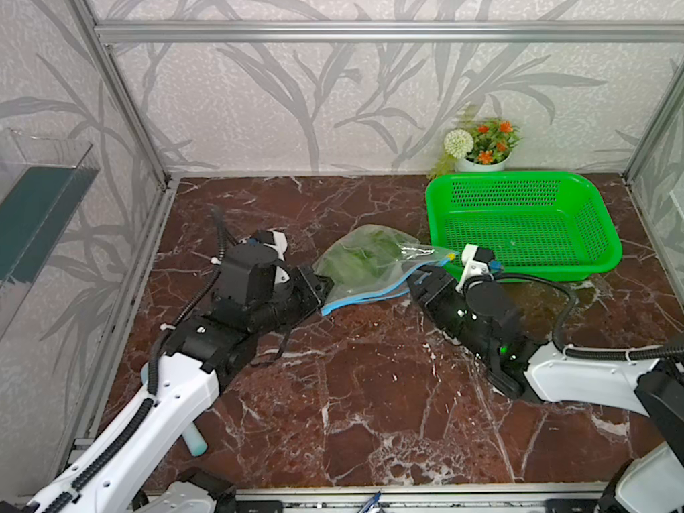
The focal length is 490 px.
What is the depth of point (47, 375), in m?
0.853
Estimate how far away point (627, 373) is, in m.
0.516
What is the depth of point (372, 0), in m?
0.937
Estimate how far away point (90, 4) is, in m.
0.917
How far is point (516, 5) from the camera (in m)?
0.948
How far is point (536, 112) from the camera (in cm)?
113.9
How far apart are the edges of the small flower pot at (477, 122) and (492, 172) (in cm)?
11.8
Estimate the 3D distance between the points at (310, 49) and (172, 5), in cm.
27.0
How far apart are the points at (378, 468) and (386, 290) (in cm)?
29.5
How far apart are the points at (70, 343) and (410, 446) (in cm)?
65.0
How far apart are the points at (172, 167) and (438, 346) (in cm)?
79.8
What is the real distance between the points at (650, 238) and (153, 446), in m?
1.089
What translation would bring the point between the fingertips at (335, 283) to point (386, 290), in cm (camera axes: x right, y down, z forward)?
8.1, 1.1, 1.0
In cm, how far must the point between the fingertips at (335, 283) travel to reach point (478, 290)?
23.2
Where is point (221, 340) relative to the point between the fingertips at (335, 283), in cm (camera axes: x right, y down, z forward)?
-10.9, 3.2, -23.3
